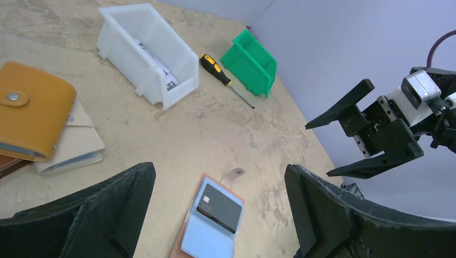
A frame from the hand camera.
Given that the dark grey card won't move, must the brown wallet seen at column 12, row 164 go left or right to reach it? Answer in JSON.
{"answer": "right"}

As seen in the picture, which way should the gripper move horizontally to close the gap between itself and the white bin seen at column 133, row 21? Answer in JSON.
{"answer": "left"}

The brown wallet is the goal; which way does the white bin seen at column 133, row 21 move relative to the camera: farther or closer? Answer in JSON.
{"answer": "closer"}

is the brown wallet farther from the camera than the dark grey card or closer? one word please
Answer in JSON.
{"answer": "closer"}

